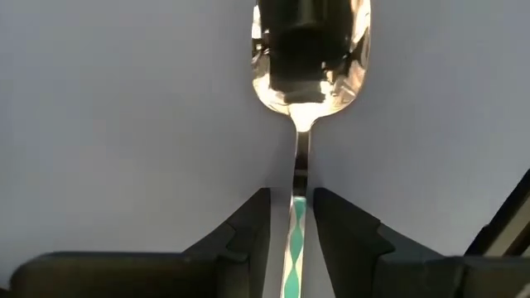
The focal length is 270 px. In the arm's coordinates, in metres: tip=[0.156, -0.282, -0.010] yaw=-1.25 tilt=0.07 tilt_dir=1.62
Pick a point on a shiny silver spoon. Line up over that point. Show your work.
Shiny silver spoon: at (310, 58)
Spot straight below the gripper: (292, 198)
Gap right in the picture ≈ 0.004 m
Gap up in the picture ≈ 0.054 m
Picture right, in the arm's axes = (cos(yaw), sin(yaw)) = (cos(-1.25), sin(-1.25)) = (0.315, -0.949)
Picture up, in the arm's axes = (-sin(yaw), cos(yaw)) = (0.949, 0.315)
Move = gap right × picture right + gap up × picture up = 0.004 × (0.315, -0.949) + 0.054 × (0.949, 0.315) = (0.053, 0.013) m
Target = tip + move = (0.156, -0.282) + (0.053, 0.013) = (0.209, -0.269) m
Length of the move = √(0.053² + 0.013²) = 0.055 m
Lined up before moving (within 0.02 m)? 0.055 ≥ 0.02, so no
